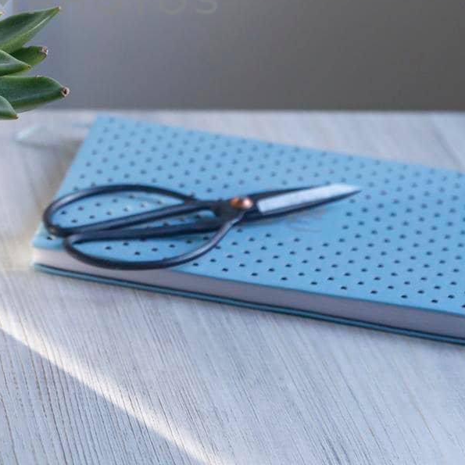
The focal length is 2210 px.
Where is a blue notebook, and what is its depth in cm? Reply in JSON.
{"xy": [315, 252], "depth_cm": 92.7}
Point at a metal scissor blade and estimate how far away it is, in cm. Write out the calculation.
Position in the image: (303, 199)
Endpoints: (256, 209), (359, 189)
Apparent size = √((359 - 256)² + (209 - 189)²) = 105 px
Physical size ≈ 4.5 cm
Depth = focal length · physical size / apparent size = 2210 · 4.5 / 105 = 94.7 cm
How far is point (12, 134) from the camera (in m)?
1.05
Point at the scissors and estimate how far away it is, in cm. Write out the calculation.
Position in the image: (188, 208)
Endpoints: (48, 233), (359, 190)
Apparent size = √((359 - 48)² + (233 - 190)²) = 314 px
Physical size ≈ 13.4 cm
Depth = focal length · physical size / apparent size = 2210 · 13.4 / 314 = 94.3 cm
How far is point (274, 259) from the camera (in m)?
0.92
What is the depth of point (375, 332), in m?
0.89
